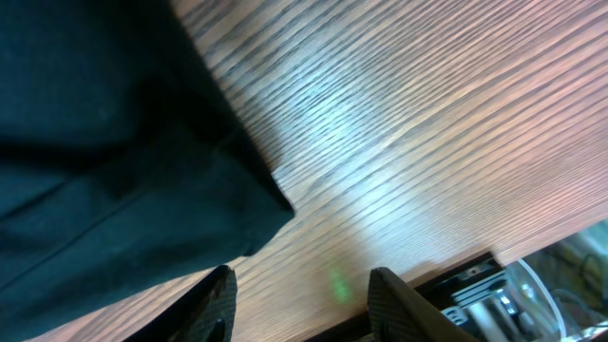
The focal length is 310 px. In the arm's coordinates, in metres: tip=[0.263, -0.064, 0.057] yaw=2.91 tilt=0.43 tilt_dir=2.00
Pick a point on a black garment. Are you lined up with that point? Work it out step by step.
Black garment: at (142, 199)
Going straight down, the gripper lands at: (263, 152)
Offset right in the image ≈ -0.055 m
Offset up in the image ≈ -0.012 m
Image right, in the arm's axes = (cos(yaw), sin(yaw)) = (cos(2.91), sin(2.91)) = (-0.973, 0.230)
Image up, in the arm's axes = (-sin(yaw), cos(yaw)) = (-0.230, -0.973)
Move = offset right * image right + offset up * image up = -0.055 * (-0.973, 0.230) + (-0.012) * (-0.230, -0.973) = (0.056, -0.001) m
New position = tip + move = (0.263, -0.064) + (0.056, -0.001) = (0.319, -0.065) m
Distance to move = sqrt(0.056^2 + (-0.001)^2) = 0.056 m
Lined up (within 0.02 m)? 0.056 >= 0.02, so no
